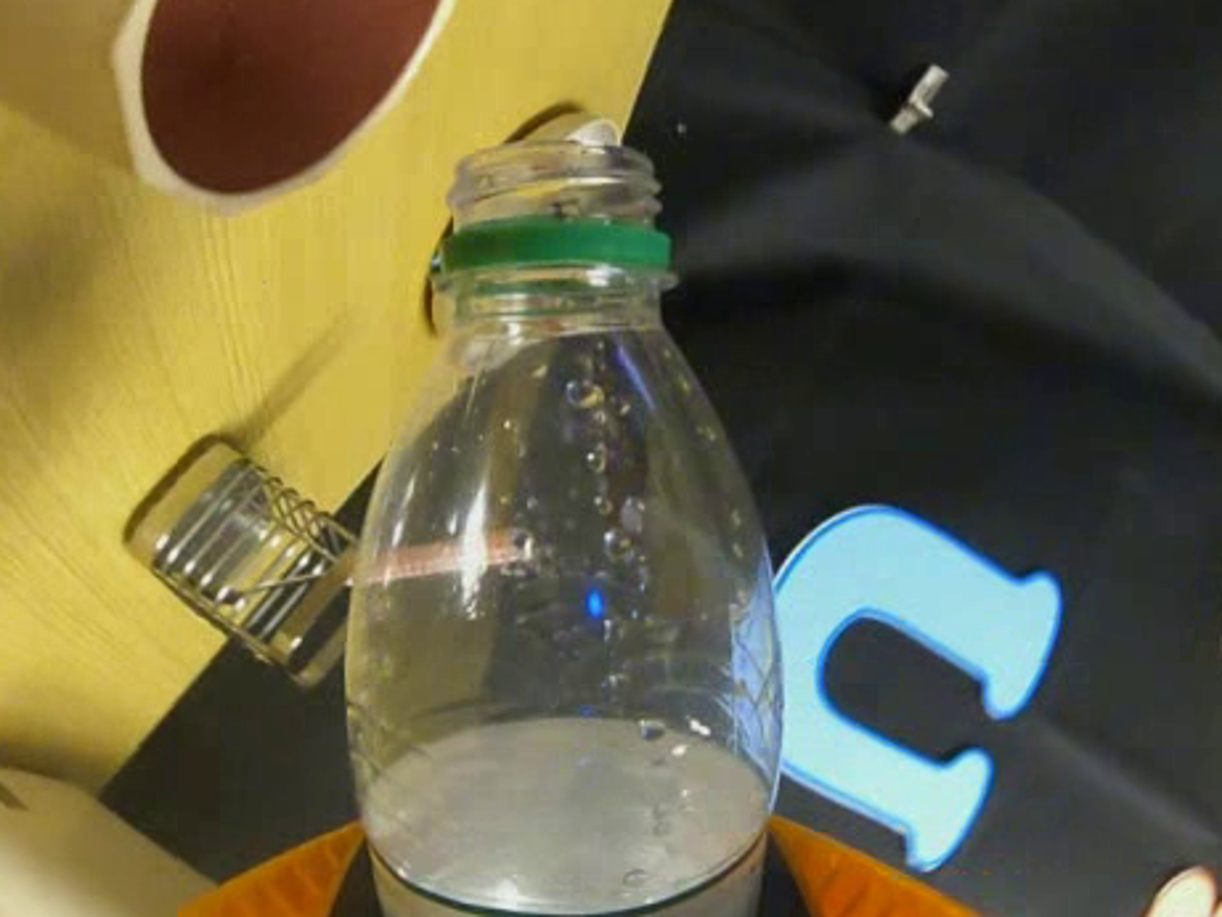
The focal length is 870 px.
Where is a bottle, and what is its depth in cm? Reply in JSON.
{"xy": [565, 658], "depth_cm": 9.7}
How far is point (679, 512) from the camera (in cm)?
10.2
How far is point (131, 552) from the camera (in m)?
0.36
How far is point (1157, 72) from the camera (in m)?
0.69
